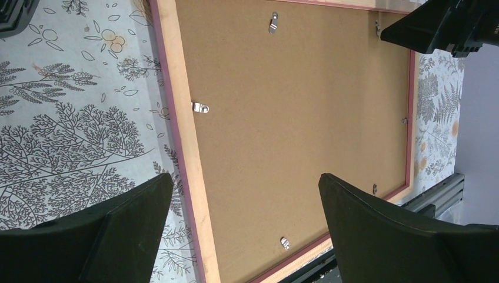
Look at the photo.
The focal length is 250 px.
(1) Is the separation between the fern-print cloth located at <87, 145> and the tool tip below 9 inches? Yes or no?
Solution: yes
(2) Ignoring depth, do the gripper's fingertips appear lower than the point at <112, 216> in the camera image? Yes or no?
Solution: no
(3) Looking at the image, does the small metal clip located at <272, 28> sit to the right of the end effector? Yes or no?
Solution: yes
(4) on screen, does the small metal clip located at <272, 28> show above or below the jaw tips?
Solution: above
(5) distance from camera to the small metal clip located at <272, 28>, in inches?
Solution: 10.6
